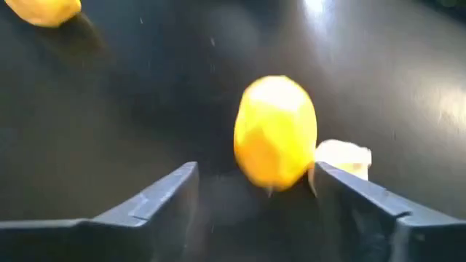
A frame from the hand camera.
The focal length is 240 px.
Q: Suppose the camera sits at the origin with axes x right, y forward, z up. Where, in cm, is the lemon?
A: 1.8, 11.4, 0.0
Q: What translation, in cm, carries the fingertip point onto the garlic bulb? Express it along the camera axes: x right, y forward, z up.
A: 4.9, 2.5, 0.4
